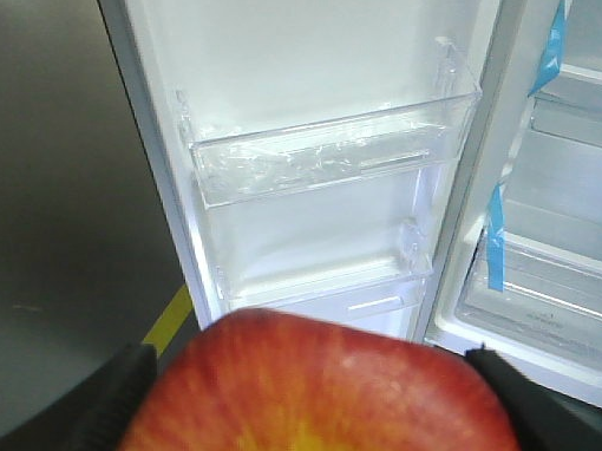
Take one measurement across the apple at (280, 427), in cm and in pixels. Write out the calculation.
Physical size ≈ 5.7 cm
Edges: (129, 427), (510, 427)
Size in pixels = 510 - 129 = 381 px
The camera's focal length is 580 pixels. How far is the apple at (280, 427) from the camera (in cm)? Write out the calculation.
Distance from the camera = focal length * physical size / size in pixels = 580 * 5.7 / 381 = 8.7 cm
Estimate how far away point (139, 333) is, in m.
1.28
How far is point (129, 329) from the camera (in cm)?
128.7
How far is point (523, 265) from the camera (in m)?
0.99
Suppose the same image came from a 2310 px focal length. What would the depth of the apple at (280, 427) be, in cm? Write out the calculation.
Distance from the camera = focal length * physical size / size in pixels = 2310 * 5.7 / 381 = 34.6 cm
